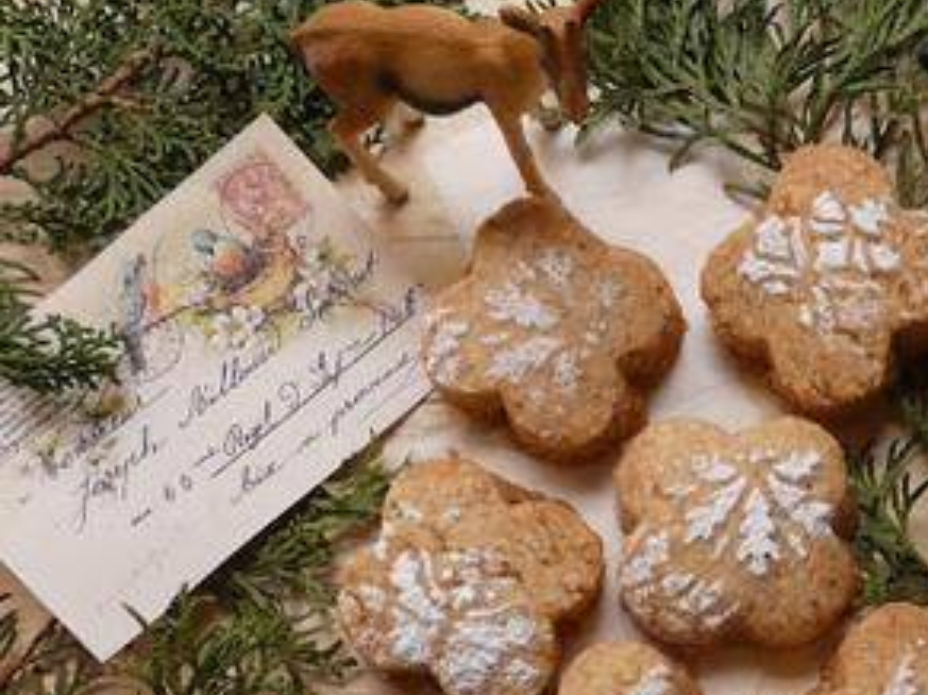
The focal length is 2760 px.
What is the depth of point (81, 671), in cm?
64.1
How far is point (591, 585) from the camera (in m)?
0.62
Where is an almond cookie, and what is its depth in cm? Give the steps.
Location: (837, 282)
Endpoints: (741, 358), (926, 212)
Size in the image = √((926 − 741)² + (358 − 212)²) = 236 px
Actual size ≈ 5.3 cm
Distance from the camera = focal length × actual size / size in the image = 2760 × 5.3 / 236 = 62.0 cm
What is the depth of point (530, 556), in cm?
61.8
